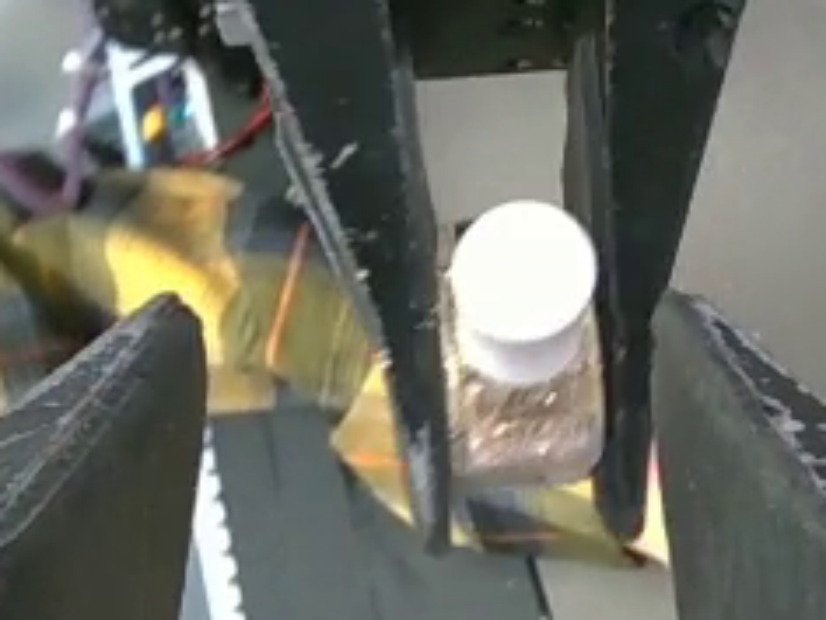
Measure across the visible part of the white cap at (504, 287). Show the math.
Real size ≈ 1.6 cm
Edge pixels: (448, 274), (590, 309)
Size in pixels = √((590 − 448)² + (309 − 274)²) = 146 px
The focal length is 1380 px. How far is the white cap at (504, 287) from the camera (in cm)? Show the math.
Distance from the camera = focal length × real size / size in pixels = 1380 × 1.6 / 146 = 15.1 cm
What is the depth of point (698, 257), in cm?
50.6
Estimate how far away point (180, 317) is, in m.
0.137
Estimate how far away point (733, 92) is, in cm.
52.2
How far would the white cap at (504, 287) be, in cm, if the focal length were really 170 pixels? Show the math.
Distance from the camera = focal length × real size / size in pixels = 170 × 1.6 / 146 = 1.9 cm
